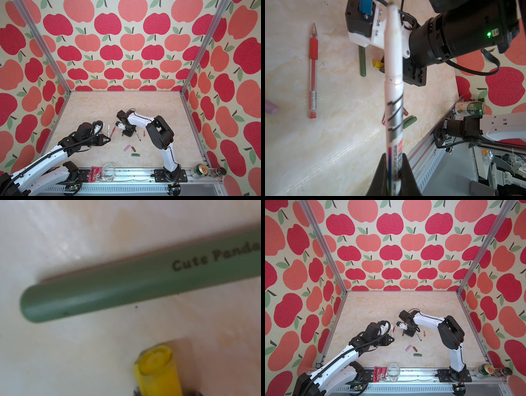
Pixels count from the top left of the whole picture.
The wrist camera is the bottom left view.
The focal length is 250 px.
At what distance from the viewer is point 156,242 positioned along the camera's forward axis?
6.7cm

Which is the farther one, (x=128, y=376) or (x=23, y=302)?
(x=128, y=376)

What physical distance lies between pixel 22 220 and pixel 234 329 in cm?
6.9

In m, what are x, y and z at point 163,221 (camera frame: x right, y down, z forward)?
(0.009, -0.019, 0.064)

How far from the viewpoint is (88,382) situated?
3.91 inches

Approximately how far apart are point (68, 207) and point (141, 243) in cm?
2.1

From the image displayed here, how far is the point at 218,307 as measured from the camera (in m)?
0.076

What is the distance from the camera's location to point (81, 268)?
0.243ft

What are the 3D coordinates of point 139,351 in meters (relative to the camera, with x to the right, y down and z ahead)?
(0.004, 0.017, 0.089)

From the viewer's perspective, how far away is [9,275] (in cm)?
7.8

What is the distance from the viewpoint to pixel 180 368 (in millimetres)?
91

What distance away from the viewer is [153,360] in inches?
3.30

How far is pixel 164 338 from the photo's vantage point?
8.5 centimetres

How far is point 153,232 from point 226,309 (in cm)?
3.2

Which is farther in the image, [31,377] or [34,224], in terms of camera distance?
[31,377]

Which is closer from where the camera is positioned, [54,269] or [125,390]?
[54,269]
